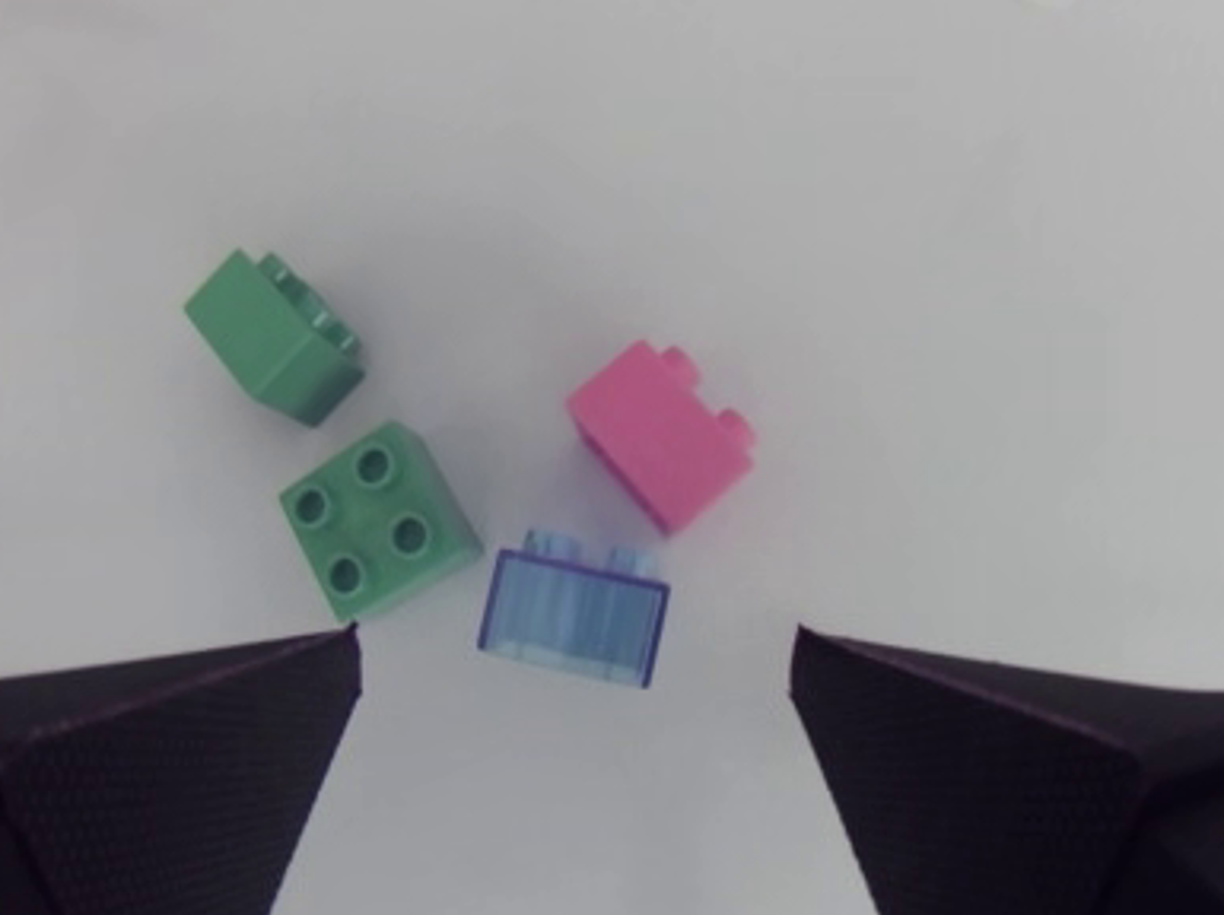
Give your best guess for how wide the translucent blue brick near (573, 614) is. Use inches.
about 0.7 inches
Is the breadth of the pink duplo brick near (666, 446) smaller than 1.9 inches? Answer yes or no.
yes
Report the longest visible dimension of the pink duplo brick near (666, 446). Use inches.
about 1.2 inches
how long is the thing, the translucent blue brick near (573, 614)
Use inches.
about 1.2 inches
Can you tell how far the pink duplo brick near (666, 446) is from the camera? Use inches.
about 5.1 inches
